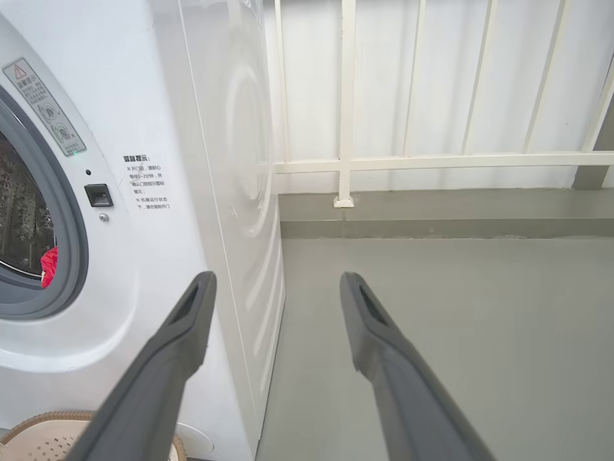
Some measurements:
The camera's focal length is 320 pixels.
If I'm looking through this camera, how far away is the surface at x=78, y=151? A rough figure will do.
26 centimeters.
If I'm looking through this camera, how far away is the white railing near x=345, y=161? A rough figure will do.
122 centimeters.
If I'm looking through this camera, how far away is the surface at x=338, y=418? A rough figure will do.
56 centimeters.
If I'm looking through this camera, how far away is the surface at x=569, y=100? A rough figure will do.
120 centimeters.
